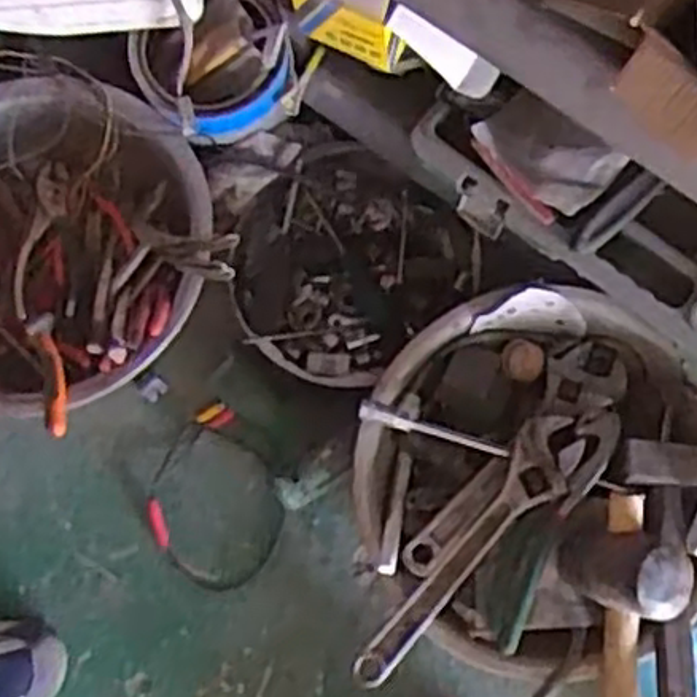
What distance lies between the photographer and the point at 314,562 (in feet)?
3.39

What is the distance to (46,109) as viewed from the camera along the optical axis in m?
1.07

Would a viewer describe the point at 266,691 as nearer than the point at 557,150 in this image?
No

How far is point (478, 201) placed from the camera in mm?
948

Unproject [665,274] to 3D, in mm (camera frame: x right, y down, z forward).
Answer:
(291, -67, 892)

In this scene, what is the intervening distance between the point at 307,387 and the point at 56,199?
33.6 cm

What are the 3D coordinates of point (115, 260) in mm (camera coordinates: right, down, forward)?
(-235, -94, 1064)

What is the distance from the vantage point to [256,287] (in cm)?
108.8

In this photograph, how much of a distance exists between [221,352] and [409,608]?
32.8 centimetres

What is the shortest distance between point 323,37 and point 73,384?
400 millimetres

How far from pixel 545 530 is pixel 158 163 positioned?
1.945 feet

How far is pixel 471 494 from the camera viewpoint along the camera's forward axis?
0.94 m

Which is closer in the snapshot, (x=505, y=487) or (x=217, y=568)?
(x=505, y=487)

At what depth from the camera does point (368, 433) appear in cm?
94.3

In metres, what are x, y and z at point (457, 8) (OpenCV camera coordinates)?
(0.073, -0.227, 0.648)

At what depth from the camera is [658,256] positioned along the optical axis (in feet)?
2.92

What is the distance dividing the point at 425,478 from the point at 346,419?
0.351ft

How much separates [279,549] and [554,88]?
0.57 metres

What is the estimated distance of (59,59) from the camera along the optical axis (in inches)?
41.17

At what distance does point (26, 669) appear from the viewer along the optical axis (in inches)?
39.74

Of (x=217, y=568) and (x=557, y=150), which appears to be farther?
(x=217, y=568)
